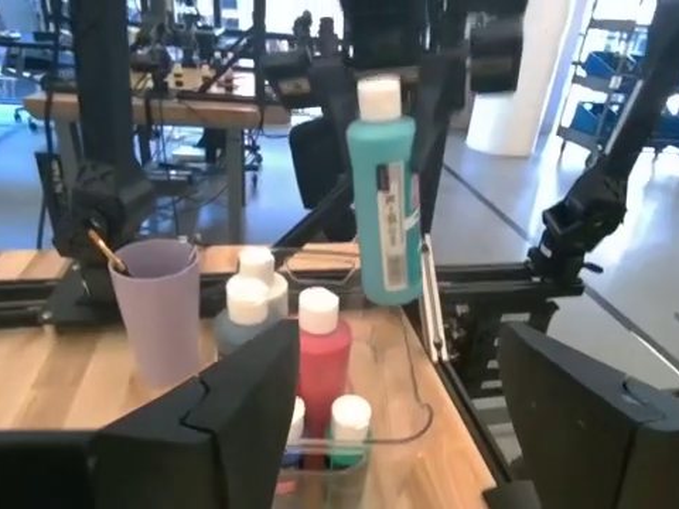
In this picture, how far from the camera is the teal bottle @ x=384, y=198? Measure in cm. Round it.
=> 30
Along the viewing direction, how far away is point x=644, y=185? Measure in cm. Round it.
=> 418
Which has more distance from the camera: point x=6, y=139 or the brush handle @ x=105, y=248?
=> point x=6, y=139
So how far away from us is point x=408, y=351 in this picture? Measure in cm. Round it.
=> 53
depth from camera for point x=413, y=47
Measure in cm. Round it.
=> 32
